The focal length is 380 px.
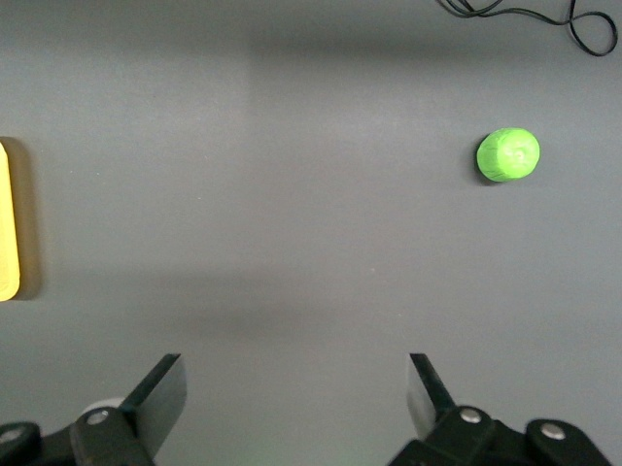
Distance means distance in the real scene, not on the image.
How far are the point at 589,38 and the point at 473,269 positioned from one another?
36.5 cm

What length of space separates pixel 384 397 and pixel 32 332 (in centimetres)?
60.8

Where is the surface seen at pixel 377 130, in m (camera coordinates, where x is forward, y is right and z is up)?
(0.557, 0.095, 0.154)

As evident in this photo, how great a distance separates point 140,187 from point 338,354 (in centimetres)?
41.6

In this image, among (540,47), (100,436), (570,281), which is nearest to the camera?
(100,436)

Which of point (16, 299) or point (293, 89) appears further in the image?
point (16, 299)

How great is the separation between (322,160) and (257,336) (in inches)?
11.99

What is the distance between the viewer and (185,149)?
57.0 centimetres

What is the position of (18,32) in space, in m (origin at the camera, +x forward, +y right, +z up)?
(0.548, -0.432, 0.297)

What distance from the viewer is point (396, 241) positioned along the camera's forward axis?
585 millimetres

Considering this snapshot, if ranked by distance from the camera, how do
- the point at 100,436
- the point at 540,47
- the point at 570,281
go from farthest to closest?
1. the point at 570,281
2. the point at 540,47
3. the point at 100,436

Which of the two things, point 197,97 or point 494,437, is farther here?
point 197,97

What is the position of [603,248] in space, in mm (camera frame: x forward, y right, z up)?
(576, 448, -21)

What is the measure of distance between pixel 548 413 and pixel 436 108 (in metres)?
0.539

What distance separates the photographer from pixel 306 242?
1.936 ft

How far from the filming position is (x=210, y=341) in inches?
24.65

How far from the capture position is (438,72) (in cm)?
54.0

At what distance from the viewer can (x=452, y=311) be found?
1.977 ft

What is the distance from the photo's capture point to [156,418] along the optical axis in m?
0.124

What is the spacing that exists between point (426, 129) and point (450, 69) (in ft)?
0.296

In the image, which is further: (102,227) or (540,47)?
(102,227)

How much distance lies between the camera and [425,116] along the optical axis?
21.71 inches

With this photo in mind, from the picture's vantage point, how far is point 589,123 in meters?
0.546
